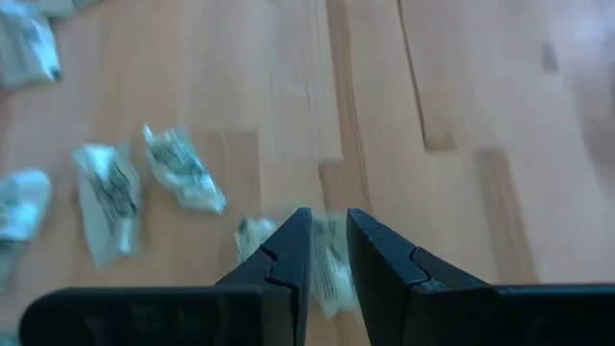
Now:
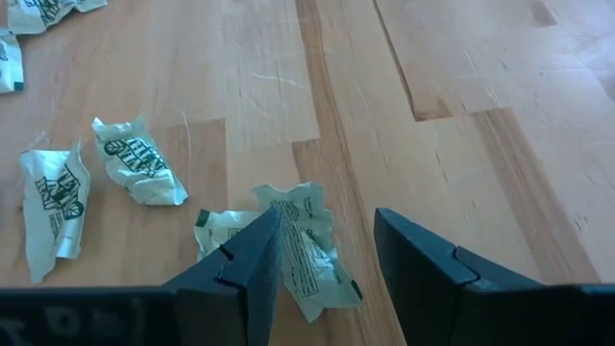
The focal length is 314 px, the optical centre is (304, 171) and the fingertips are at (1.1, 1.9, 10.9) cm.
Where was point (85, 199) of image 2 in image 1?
[136, 199]
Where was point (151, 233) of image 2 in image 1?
[196, 233]
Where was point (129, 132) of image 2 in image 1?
[174, 141]
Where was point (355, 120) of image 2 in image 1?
[374, 145]
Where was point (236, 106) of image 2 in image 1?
[268, 119]
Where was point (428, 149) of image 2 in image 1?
[433, 180]
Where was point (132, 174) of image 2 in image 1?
[178, 180]
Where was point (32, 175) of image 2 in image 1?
[86, 172]
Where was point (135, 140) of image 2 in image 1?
[180, 149]
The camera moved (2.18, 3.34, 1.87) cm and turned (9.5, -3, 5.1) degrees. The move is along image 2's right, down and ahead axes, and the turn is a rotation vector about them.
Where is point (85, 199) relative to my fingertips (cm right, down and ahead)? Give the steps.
In image 1: (136, 199)
Lens distortion: small
Without the rotation = (136, 199) rotated by (-9.5, 3, -5.1) degrees = (157, 266)
Shift in x = 157 - 85 = 72 px
Pixels from centre = 157 - 304 = -147 px
Depth = (focal length × move right - pixels from centre × move ahead) / shift = (314 × 2.18 - (-147) × 1.87) / 72 = (684.52 - (-274.89)) / 72 = 959.41 / 72 = 13.3 cm
Right of the camera = (x - centre x) × depth / focal length = (85 - 304) × 13.3 / 314 = -9.3 cm
Down from the camera = (y - centre y) × depth / focal length = (199 - 171) × 13.3 / 314 = 1.2 cm
From the fingertips = (right, down, depth) - fingertips = (-9.3, 1.2, 13.3) - (1.1, 1.9, 10.9) = (-10.4, -0.7, 2.4) cm
Between the fingers? no
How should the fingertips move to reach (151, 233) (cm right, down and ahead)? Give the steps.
In image 1: (196, 233)
Lens distortion: small
Without the rotation = (196, 233) rotated by (-9.5, 3, -5.1) degrees = (218, 297)
Shift in x = 218 - 151 = 67 px
Pixels from centre = 218 - 304 = -86 px
Depth = (focal length × move right - pixels from centre × move ahead) / shift = (314 × 2.18 - (-86) × 1.87) / 67 = (684.52 - (-160.82)) / 67 = 845.34 / 67 = 12.6 cm
Right of the camera = (x - centre x) × depth / focal length = (151 - 304) × 12.6 / 314 = -6.1 cm
Down from the camera = (y - centre y) × depth / focal length = (233 - 171) × 12.6 / 314 = 2.5 cm
From the fingertips = (right, down, depth) - fingertips = (-6.1, 2.5, 12.6) - (1.1, 1.9, 10.9) = (-7.2, 0.6, 1.7) cm
Between the fingers? no
